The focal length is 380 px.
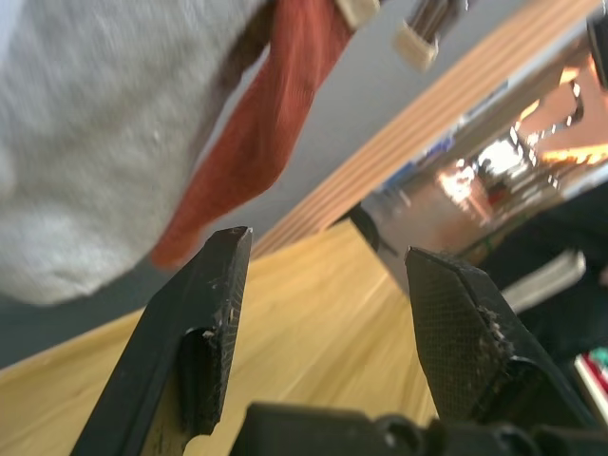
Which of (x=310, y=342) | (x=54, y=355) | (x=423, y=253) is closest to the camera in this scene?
(x=423, y=253)

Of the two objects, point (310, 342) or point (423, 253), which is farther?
point (310, 342)

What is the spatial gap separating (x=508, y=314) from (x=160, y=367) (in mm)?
61

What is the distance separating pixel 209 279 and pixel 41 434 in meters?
0.169

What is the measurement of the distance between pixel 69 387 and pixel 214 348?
6.92 inches

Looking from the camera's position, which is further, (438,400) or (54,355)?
(54,355)

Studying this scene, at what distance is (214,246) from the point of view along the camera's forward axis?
0.269 ft

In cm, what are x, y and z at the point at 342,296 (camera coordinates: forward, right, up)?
(38.5, 3.9, -7.5)

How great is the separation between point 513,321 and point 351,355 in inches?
10.98

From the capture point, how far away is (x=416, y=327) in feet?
0.318

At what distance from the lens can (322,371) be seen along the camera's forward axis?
297mm

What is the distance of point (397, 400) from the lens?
0.320 meters

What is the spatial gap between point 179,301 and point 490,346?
0.054 m

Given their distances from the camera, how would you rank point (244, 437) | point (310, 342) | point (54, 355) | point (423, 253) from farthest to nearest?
point (310, 342)
point (54, 355)
point (423, 253)
point (244, 437)

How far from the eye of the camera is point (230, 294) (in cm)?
6.9

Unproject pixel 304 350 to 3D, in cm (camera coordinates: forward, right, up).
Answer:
(30.3, 0.0, -10.2)

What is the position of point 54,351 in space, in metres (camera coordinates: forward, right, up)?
(0.192, -0.129, -0.066)

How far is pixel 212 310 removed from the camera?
6.4 centimetres

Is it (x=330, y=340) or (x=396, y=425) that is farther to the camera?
(x=330, y=340)

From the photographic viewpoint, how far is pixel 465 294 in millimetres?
73

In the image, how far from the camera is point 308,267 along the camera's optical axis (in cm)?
38.5

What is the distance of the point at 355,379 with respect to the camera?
310 mm
